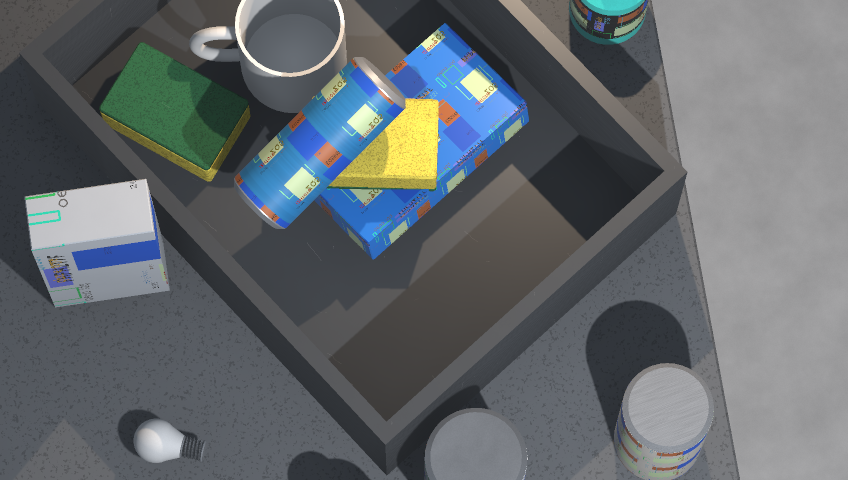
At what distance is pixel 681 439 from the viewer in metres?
2.599

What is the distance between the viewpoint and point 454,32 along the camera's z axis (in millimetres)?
2758

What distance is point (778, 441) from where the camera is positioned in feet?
11.698

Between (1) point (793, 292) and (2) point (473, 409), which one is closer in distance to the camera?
(2) point (473, 409)

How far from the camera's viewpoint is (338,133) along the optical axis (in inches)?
103.56

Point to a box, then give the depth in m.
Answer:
(97, 242), 2.583 m

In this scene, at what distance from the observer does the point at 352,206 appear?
8.915 ft

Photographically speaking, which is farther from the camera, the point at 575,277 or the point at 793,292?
the point at 793,292

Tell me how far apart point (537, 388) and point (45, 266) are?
1.270 ft

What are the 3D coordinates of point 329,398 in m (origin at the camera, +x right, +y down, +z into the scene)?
(-0.069, 0.117, 2.663)

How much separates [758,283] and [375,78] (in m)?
1.058

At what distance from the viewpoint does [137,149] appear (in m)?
2.776

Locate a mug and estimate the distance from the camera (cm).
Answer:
(282,48), 279.2 cm

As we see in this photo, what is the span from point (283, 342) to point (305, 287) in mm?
111

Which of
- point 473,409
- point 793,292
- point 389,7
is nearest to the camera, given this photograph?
point 473,409

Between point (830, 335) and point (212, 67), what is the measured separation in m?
1.006

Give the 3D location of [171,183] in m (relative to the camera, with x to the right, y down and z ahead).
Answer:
(-0.193, -0.043, 2.769)

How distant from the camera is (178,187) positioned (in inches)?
108.99

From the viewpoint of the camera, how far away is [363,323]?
107.96 inches
